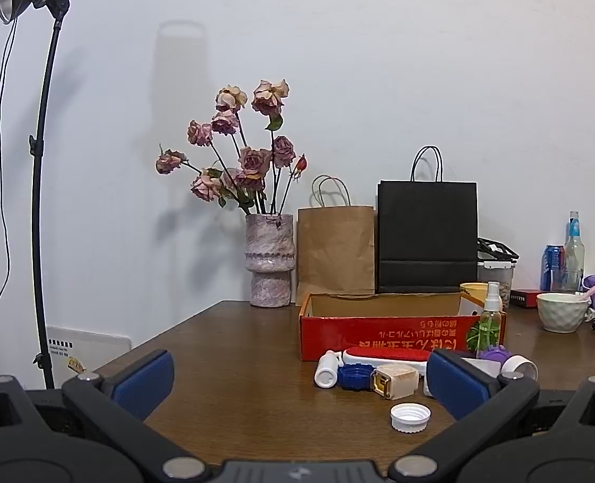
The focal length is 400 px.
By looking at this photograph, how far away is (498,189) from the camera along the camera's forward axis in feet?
3.352

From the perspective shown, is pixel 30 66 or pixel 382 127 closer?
pixel 382 127

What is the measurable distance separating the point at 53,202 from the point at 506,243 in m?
1.502

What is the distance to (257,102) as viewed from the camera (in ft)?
2.620

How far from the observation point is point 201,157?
1.149m

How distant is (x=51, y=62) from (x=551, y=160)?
4.795 feet

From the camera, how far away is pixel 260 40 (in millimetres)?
1118

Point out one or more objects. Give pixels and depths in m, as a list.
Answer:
- cap (411,417): 0.358 m

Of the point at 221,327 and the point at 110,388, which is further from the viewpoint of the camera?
the point at 221,327

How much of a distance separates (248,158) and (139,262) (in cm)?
54.9

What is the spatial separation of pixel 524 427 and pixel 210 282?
1127 mm

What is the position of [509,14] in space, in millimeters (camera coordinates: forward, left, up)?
(994, -678, 742)

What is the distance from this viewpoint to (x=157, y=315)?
119.0cm

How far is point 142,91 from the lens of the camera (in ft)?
3.871

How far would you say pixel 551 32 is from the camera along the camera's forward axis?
0.970 m

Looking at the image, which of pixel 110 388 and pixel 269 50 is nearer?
pixel 110 388

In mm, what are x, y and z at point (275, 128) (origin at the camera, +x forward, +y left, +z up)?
(858, 49, 252)

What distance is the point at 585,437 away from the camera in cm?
5.5
